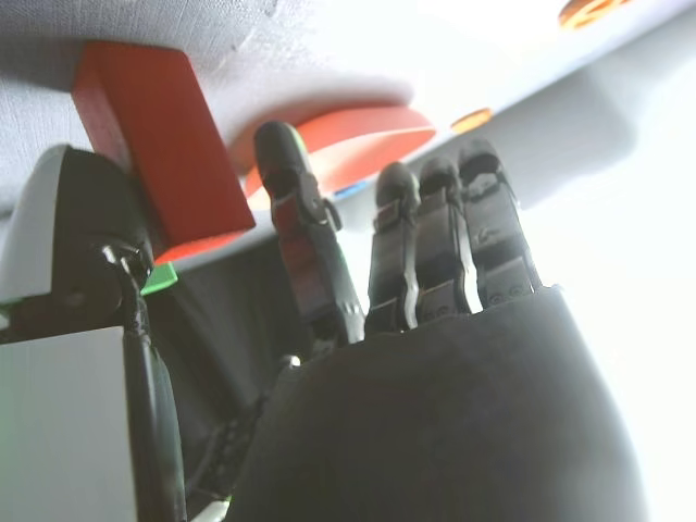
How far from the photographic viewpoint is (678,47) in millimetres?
309

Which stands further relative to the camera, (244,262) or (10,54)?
(244,262)

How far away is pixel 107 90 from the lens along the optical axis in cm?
9.2

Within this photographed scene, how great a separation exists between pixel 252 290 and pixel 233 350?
13.2 cm

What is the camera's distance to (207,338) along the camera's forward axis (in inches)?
28.06

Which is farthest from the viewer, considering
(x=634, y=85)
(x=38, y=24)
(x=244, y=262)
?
(x=244, y=262)

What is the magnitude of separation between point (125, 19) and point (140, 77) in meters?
0.014

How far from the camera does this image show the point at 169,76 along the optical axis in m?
0.103

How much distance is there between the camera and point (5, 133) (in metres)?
0.111

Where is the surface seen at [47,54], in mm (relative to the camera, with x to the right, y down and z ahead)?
(-84, -58, 90)

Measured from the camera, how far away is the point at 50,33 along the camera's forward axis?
0.083 metres

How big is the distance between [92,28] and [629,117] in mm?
418

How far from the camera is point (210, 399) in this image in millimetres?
698

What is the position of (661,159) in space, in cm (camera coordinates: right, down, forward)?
(30.0, -12.3, 36.6)

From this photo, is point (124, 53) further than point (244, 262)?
No

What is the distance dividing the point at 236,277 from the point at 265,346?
0.529 ft

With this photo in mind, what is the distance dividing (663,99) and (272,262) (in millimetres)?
715

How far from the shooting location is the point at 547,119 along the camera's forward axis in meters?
0.370

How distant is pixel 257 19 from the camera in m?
0.107

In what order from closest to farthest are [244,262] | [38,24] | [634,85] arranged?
[38,24] < [634,85] < [244,262]

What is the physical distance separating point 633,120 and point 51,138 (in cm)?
44.0

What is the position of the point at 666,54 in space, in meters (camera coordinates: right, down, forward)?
(0.263, -0.200, 0.313)
